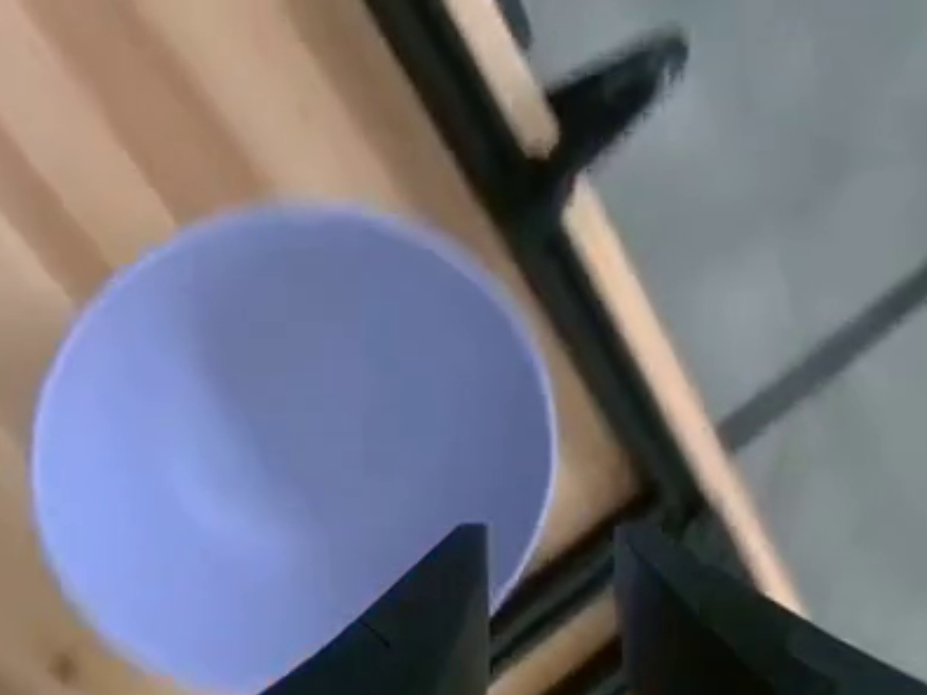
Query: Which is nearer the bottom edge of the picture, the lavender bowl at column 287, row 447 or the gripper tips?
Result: The gripper tips.
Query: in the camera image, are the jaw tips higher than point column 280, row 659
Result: Yes.
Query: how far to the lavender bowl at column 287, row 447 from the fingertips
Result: 18.7 cm.
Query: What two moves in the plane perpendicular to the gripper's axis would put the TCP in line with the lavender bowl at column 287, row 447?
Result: Left by 8.4 cm and down by 4.9 cm.
